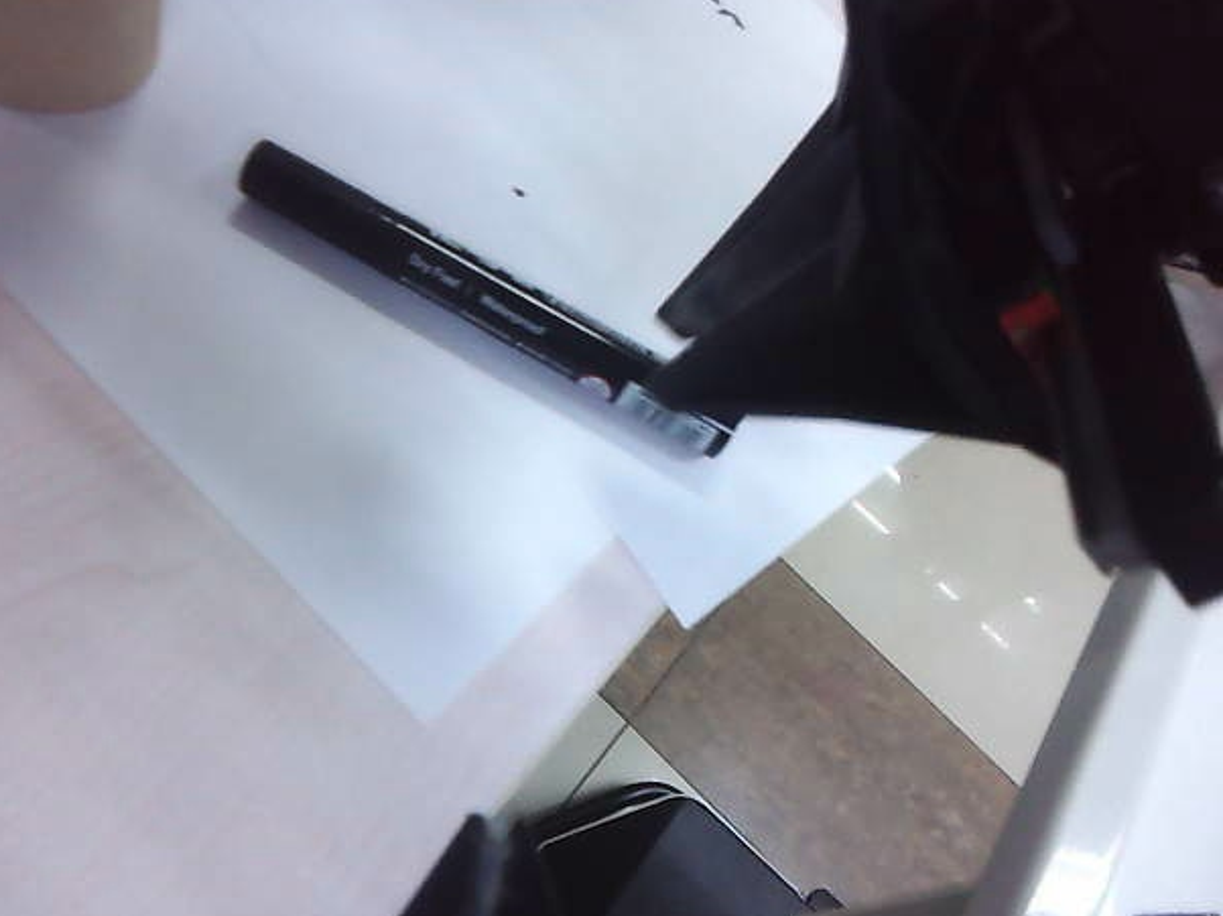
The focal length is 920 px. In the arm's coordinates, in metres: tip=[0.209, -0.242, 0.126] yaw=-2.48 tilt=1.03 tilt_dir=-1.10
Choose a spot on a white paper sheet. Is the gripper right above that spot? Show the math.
White paper sheet: pixel (425, 484)
Where the gripper would land: (375, 905)
Offset right in the picture ≈ -0.001 m
Offset up in the picture ≈ 0.090 m
Picture right, in the arm's axes = (cos(yaw), sin(yaw)) = (cos(-2.48), sin(-2.48)) = (-0.789, -0.614)
Picture up, in the arm's axes = (-sin(yaw), cos(yaw)) = (0.614, -0.789)
Move = offset right * picture right + offset up * picture up = -0.001 * (-0.789, -0.614) + 0.090 * (0.614, -0.789) = (0.056, -0.070) m
Target = tip + move = (0.209, -0.242) + (0.056, -0.070) = (0.265, -0.312) m
Distance to move = sqrt(0.056^2 + (-0.070)^2) = 0.090 m
Lined up (within 0.02 m)? 0.090 >= 0.02, so no
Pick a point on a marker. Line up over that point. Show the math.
Marker: pixel (525, 317)
Where the gripper would land: (375, 905)
Offset right in the picture ≈ 0.017 m
Offset up in the picture ≈ 0.134 m
Picture right, in the arm's axes = (cos(yaw), sin(yaw)) = (cos(-2.48), sin(-2.48)) = (-0.789, -0.614)
Picture up, in the arm's axes = (-sin(yaw), cos(yaw)) = (0.614, -0.789)
Move = offset right * picture right + offset up * picture up = 0.017 * (-0.789, -0.614) + 0.134 * (0.614, -0.789) = (0.069, -0.116) m
Target = tip + move = (0.209, -0.242) + (0.069, -0.116) = (0.278, -0.358) m
Distance to move = sqrt(0.069^2 + (-0.116)^2) = 0.135 m
Lined up before the move (within 0.02 m)? 0.135 >= 0.02, so no
